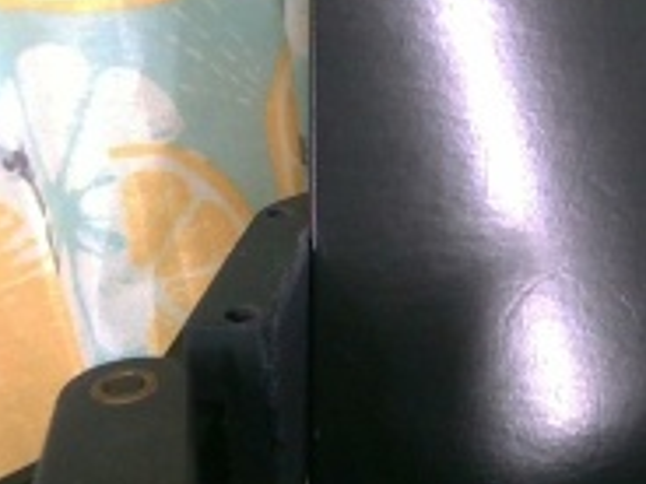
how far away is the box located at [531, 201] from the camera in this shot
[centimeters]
I'd estimate 8.0 centimeters.

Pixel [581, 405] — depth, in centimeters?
I'd estimate 7.7 centimeters.

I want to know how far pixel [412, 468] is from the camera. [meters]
Depth: 0.078 meters.

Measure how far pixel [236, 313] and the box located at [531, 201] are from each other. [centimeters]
Estimated: 3.3 centimeters.

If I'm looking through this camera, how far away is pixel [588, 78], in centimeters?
It's about 8.2 centimeters away.

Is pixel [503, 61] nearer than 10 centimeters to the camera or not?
yes

